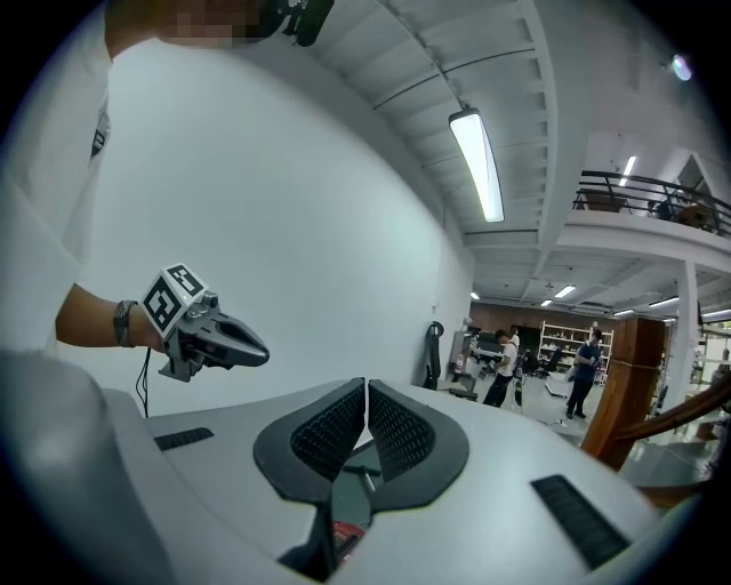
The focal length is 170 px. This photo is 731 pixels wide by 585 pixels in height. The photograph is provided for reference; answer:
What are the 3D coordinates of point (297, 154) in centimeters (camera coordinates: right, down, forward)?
(-30.1, -60.0, 59.3)

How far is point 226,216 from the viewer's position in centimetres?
45.9

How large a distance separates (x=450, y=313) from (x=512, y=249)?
192.0 centimetres

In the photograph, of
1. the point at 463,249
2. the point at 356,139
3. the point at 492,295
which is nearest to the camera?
the point at 356,139

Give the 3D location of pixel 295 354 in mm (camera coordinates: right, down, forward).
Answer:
(-319, 267, 708)

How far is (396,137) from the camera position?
105.8 cm

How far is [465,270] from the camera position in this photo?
2.624 metres

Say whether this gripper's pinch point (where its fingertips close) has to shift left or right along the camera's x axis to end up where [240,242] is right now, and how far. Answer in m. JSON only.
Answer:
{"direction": "left", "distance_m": 0.434}

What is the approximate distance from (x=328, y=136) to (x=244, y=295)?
842 millimetres

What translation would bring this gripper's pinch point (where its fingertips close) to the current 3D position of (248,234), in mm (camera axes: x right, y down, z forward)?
(-414, -264, 416)

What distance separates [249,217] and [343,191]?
475mm

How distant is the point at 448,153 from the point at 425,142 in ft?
0.743

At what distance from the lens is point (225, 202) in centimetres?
44.7

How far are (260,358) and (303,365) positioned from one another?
59.4cm

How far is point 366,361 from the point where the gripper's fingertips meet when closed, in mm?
1014

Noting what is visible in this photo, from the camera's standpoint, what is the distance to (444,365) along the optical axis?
2334 millimetres

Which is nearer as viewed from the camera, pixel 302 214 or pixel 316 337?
pixel 302 214

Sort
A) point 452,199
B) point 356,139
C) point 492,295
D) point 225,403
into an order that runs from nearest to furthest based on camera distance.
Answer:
point 225,403 → point 356,139 → point 452,199 → point 492,295

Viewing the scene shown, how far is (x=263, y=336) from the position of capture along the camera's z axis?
601 mm

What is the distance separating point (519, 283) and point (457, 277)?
340.8cm

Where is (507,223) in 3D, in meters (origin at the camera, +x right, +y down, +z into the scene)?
(1.900, -0.964, 1.869)

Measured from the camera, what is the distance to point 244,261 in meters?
0.528

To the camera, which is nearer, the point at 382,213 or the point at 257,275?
the point at 257,275

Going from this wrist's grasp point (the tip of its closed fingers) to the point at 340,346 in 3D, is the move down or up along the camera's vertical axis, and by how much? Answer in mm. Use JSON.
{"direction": "down", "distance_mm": 226}

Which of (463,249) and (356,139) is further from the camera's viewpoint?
(463,249)

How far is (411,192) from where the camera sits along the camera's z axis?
124.7 cm

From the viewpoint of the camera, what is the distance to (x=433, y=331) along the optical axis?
5.414 feet
